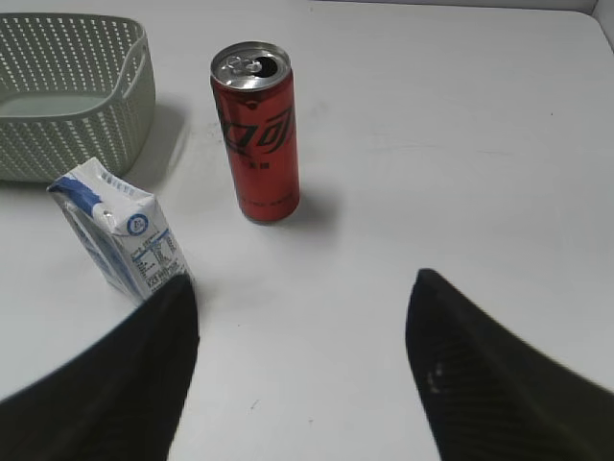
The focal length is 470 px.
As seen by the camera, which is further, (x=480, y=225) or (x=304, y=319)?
(x=480, y=225)

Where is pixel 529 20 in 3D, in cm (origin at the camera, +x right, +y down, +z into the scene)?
(26.8, -23.4, 57.8)

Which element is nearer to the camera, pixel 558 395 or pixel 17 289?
pixel 558 395

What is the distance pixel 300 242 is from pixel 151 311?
29.1 cm

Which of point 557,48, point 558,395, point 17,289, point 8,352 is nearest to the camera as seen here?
point 558,395

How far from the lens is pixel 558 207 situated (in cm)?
39.6

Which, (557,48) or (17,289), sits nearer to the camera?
(17,289)

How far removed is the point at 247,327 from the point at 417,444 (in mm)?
135

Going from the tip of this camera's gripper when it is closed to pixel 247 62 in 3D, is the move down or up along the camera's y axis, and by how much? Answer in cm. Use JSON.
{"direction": "up", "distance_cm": 12.2}

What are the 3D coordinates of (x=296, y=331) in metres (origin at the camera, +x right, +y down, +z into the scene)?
(-0.009, 0.085, 0.337)

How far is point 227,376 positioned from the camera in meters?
0.318

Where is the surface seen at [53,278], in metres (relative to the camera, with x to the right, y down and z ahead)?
(-0.203, 0.051, 0.376)

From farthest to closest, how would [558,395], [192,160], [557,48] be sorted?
1. [557,48]
2. [192,160]
3. [558,395]

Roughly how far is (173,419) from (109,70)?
0.474 metres

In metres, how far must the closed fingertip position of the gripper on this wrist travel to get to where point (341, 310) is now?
0.230

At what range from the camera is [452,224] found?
1.280ft

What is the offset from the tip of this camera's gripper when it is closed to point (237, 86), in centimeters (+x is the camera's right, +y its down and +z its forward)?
(-4.3, -10.3, 17.0)

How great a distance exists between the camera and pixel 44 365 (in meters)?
0.329

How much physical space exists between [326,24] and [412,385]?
0.455 metres

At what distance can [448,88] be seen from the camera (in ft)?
1.652

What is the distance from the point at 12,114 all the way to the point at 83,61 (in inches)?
3.83

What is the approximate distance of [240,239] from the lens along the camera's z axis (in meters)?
0.391

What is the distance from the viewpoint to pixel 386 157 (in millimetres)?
444

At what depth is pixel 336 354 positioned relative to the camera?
1.065ft

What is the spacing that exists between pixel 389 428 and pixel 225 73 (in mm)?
244

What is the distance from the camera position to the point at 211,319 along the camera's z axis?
0.347m

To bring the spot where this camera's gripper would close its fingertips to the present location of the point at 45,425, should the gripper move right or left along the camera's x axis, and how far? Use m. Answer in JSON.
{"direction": "left", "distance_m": 0.033}
